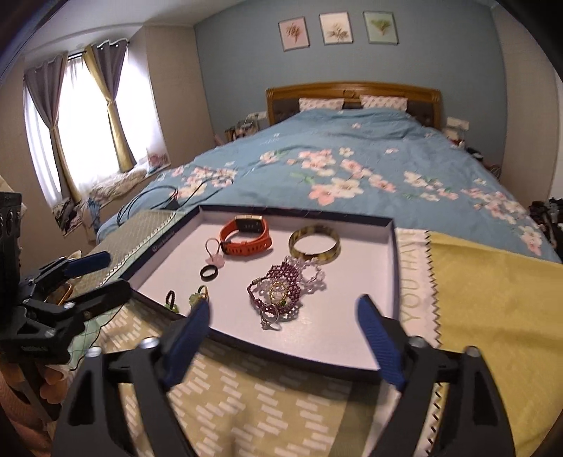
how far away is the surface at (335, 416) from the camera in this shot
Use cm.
11.3 centimeters
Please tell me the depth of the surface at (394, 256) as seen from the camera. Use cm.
20.0 centimeters
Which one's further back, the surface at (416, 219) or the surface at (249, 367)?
The surface at (416, 219)
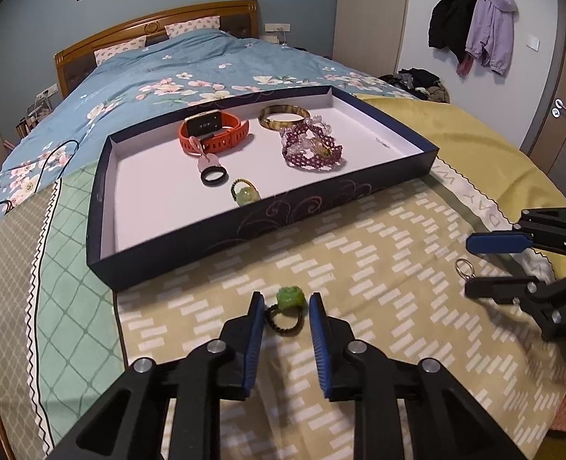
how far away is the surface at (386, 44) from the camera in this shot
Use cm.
150.0 centimeters
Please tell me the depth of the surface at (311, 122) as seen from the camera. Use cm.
23.1 centimeters
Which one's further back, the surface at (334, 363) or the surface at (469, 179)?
The surface at (469, 179)
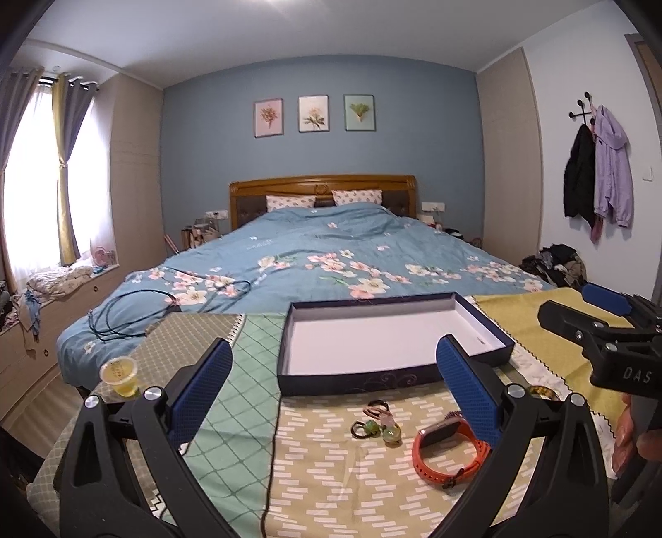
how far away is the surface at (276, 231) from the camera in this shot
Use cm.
169.4 centimeters
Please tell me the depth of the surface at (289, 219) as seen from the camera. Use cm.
200.8 centimeters
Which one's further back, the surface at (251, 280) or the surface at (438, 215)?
The surface at (438, 215)
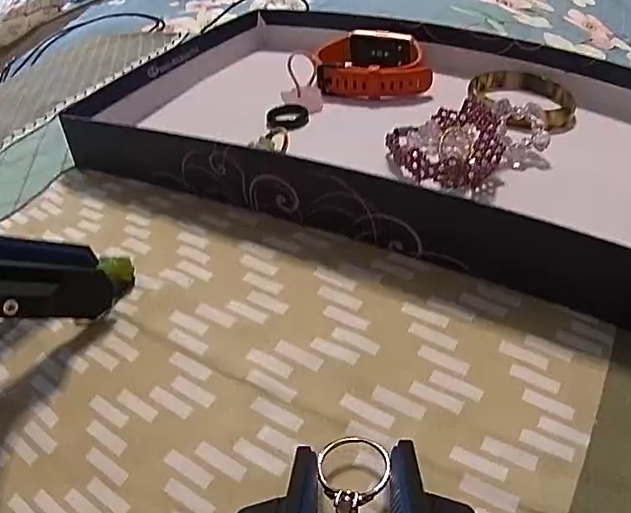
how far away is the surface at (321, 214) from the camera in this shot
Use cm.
20.3 centimeters
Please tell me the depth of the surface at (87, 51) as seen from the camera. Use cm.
46.3 centimeters
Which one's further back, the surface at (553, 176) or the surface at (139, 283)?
The surface at (553, 176)
